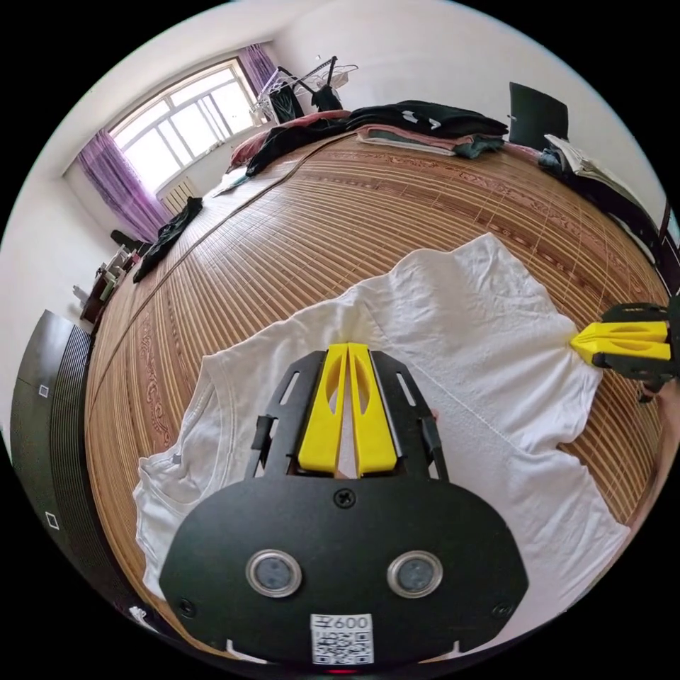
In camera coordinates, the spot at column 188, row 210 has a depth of 76.8 centimetres.
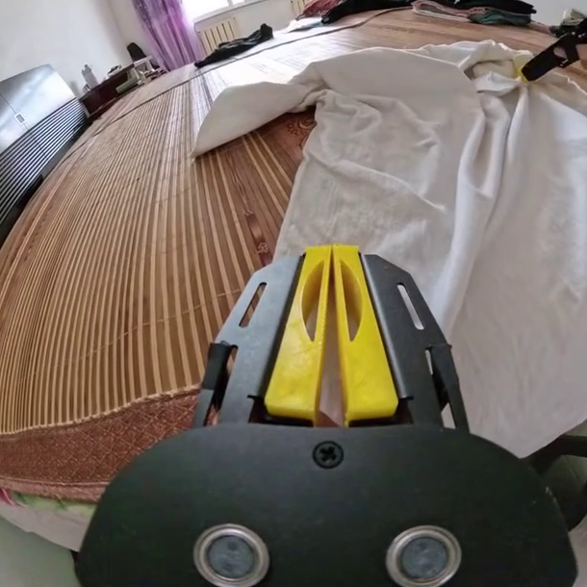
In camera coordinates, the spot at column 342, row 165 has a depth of 27.7 centimetres.
